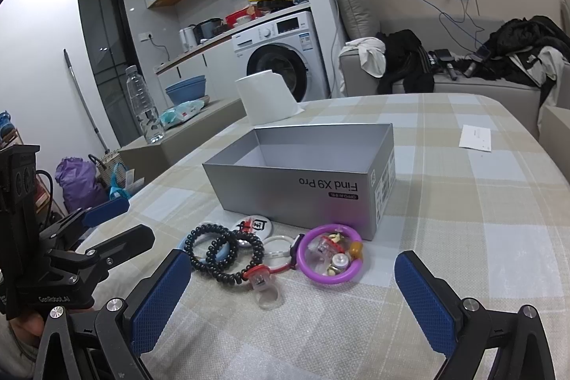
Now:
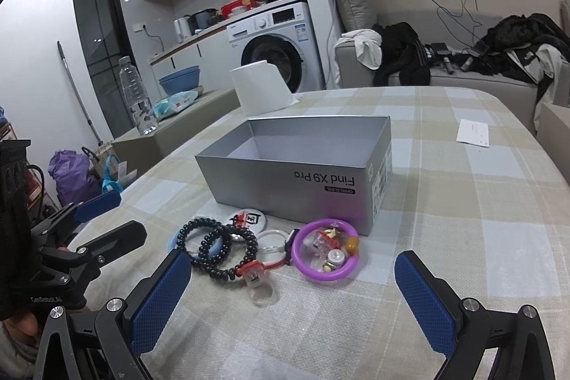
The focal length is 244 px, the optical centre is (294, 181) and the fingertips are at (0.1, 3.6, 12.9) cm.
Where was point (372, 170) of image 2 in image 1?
[375, 176]
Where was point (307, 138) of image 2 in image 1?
[312, 146]
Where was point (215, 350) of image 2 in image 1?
[221, 352]
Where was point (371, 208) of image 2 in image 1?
[374, 213]
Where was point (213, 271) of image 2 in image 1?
[220, 276]
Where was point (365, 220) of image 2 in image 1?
[368, 225]
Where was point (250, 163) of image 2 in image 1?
[256, 171]
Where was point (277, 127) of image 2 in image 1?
[283, 135]
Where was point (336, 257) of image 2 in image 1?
[340, 261]
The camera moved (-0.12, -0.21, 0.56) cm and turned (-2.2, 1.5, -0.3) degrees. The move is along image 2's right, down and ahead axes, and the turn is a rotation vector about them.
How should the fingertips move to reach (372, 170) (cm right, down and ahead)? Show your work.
Same point in image 1: (375, 176)
Lens distortion: small
Corrected for the turn = (375, 176) rotated by (2.2, -1.5, 0.3) degrees = (368, 167)
Disparity in x = 368 - 372 = -4 px, too small to triangulate
Estimated depth ≈ 17.1 cm
Right of the camera ≈ 5.7 cm
Down from the camera ≈ -0.8 cm
From the fingertips = (right, down, depth) - fingertips = (5.7, -0.8, 17.1) - (0.1, 3.6, 12.9) = (5.6, -4.4, 4.2) cm
Is that point where the fingertips would close? no
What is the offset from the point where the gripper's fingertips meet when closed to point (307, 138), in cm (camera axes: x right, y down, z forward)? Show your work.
Same point in image 1: (312, 146)
Lens distortion: small
Corrected for the turn = (312, 146) rotated by (2.2, -1.5, 0.3) degrees = (306, 137)
Disparity in x = 306 - 307 = -1 px, too small to triangulate
Estimated depth ≈ 28.0 cm
Right of the camera = (x - centre x) × depth / focal length = (307 - 294) × 28.0 / 244 = 1.5 cm
Down from the camera = (y - centre y) × depth / focal length = (138 - 181) × 28.0 / 244 = -4.9 cm
From the fingertips = (right, down, depth) - fingertips = (1.5, -4.9, 28.0) - (0.1, 3.6, 12.9) = (1.4, -8.5, 15.1) cm
Is that point where the fingertips would close? no
